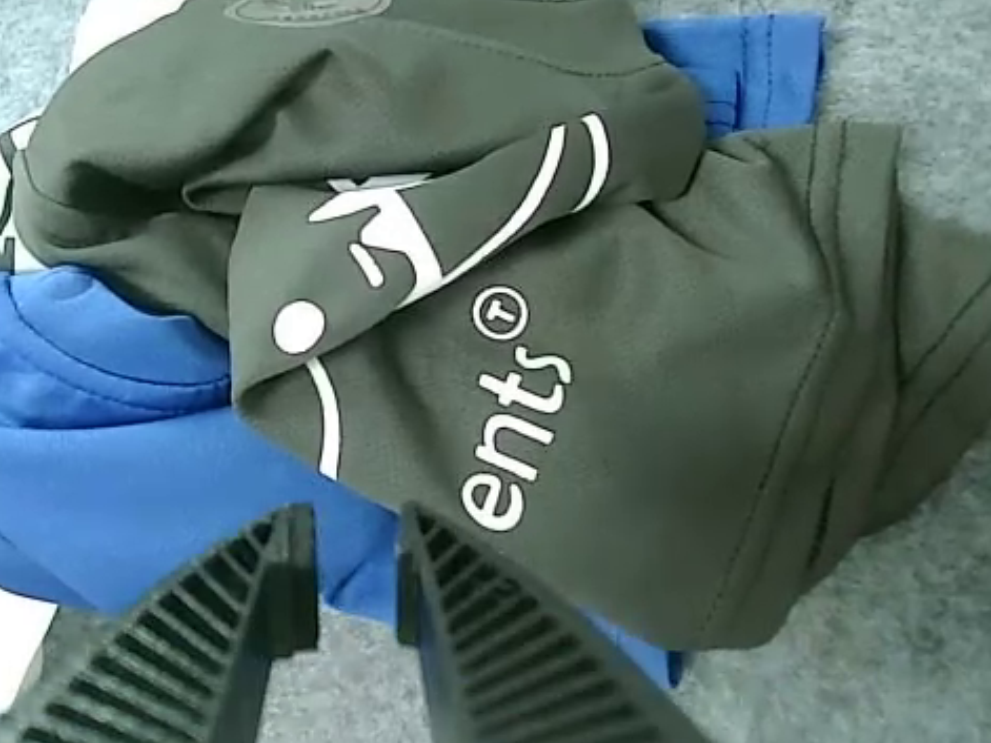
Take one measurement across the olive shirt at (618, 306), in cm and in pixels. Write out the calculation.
Real span ≈ 21.0 cm
Edges: (140, 32), (936, 488)
Span in the image = √((936 − 140)² + (488 − 32)²) = 917 px
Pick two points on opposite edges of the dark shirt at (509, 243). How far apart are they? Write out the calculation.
Real span ≈ 20.9 cm
Edges: (141, 31), (932, 487)
Span in the image = √((932 − 141)² + (487 − 31)²) = 913 px
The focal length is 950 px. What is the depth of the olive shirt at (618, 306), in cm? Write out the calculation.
Depth = focal length × real span ÷ span in the image = 950 × 21.0 ÷ 917 = 21.8 cm
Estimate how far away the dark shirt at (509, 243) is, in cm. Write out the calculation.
Depth = focal length × real span ÷ span in the image = 950 × 20.9 ÷ 913 = 21.7 cm
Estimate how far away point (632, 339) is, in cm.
20.7
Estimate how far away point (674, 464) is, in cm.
20.2
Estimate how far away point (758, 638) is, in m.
0.205
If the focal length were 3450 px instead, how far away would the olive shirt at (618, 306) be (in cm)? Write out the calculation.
Depth = focal length × real span ÷ span in the image = 3450 × 21.0 ÷ 917 = 79.0 cm
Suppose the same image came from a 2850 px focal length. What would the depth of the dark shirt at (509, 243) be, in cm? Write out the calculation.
Depth = focal length × real span ÷ span in the image = 2850 × 20.9 ÷ 913 = 65.2 cm
